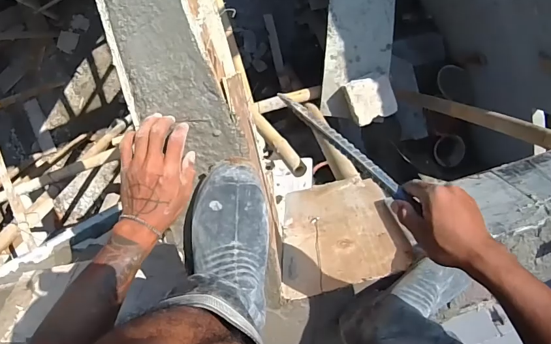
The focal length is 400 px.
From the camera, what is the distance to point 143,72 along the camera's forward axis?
472 millimetres

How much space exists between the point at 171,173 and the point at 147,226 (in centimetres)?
6.7

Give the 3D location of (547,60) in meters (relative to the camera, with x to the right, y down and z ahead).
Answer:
(1.284, -0.501, 1.480)

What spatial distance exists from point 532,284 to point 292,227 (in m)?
0.539

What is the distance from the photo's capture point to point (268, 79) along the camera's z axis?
10.048 feet

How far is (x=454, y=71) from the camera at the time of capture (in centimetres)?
221.1

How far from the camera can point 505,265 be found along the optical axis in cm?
34.0

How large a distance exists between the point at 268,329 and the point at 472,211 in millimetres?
380

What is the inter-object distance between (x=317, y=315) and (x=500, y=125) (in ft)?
3.340

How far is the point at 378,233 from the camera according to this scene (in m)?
0.703

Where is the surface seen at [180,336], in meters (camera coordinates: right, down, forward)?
(-0.063, 0.114, 0.256)

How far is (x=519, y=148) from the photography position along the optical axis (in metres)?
1.868

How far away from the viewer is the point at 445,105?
5.180ft

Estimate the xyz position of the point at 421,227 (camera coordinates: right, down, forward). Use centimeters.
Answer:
(15.5, 5.5, 39.9)

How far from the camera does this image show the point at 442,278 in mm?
532

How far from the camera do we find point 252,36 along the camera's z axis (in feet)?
9.687
